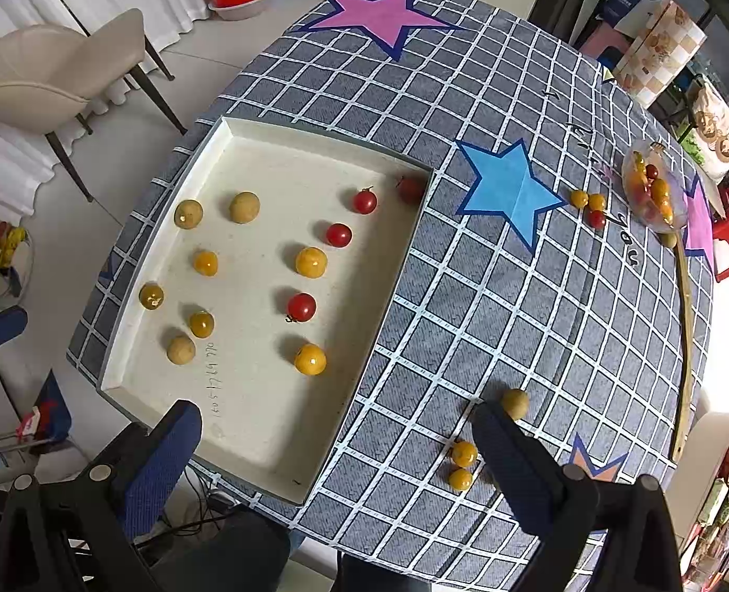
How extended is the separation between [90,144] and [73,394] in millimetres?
1039

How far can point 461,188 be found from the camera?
289 mm

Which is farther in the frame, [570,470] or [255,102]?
[255,102]

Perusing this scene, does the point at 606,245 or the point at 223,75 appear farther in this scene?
the point at 223,75

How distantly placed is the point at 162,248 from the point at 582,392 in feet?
1.41

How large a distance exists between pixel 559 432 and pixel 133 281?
1.373 feet

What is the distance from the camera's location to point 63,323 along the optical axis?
2.508 ft

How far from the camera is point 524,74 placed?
332mm

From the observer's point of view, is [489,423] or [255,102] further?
[255,102]

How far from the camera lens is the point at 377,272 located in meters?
0.27

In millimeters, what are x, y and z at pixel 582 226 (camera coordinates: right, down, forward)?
(241, -78, 290)

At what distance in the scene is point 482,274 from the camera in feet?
0.90

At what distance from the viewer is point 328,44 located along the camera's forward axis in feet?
1.06

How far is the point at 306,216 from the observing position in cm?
27.4

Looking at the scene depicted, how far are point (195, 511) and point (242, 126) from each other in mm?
969

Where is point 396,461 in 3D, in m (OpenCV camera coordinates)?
(0.029, 0.137, 0.244)

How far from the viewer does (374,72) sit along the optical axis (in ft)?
1.02

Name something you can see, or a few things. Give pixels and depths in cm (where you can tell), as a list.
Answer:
- clear glass bowl (653, 197)
- grey checked tablecloth (474, 289): 27.2 cm
